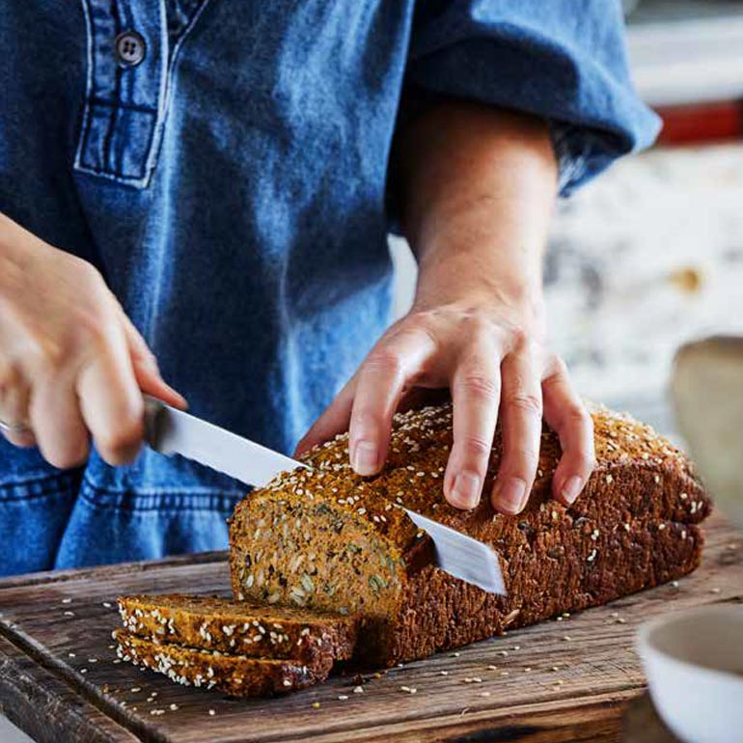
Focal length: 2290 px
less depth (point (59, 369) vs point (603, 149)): Point (59, 369)
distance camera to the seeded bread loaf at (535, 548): 1070 mm
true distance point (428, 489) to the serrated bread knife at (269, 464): 73 mm
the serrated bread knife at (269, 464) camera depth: 1032 mm
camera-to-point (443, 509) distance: 1025 mm
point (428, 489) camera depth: 1030 mm
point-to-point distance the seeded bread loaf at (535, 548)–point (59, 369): 245 mm
